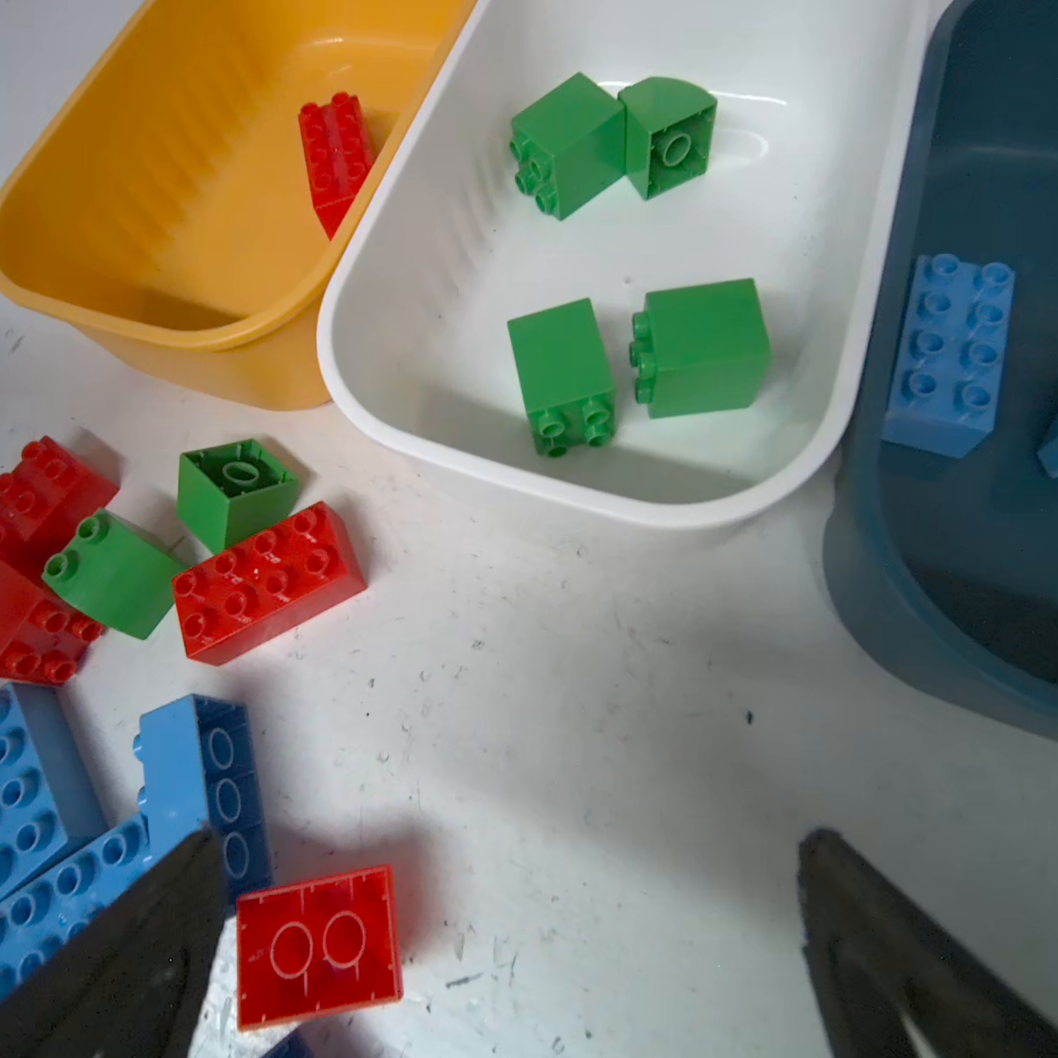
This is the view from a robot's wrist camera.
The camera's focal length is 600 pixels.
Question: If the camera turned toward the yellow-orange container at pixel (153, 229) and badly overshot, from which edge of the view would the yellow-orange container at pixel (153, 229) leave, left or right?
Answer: right

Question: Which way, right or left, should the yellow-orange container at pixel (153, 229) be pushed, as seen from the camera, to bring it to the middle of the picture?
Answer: right

